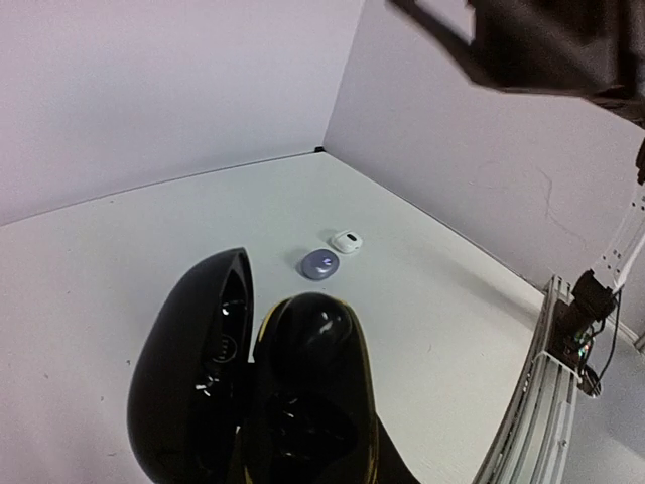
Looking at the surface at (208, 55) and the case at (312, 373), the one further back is the surface at (208, 55).
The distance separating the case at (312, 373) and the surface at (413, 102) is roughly 85.7 centimeters.
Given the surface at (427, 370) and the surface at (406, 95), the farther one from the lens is the surface at (406, 95).
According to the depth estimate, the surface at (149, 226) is 52.0 centimeters from the camera.
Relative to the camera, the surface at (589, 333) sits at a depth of 47.4 centimeters.
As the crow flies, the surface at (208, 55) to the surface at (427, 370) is 65.3 centimeters.
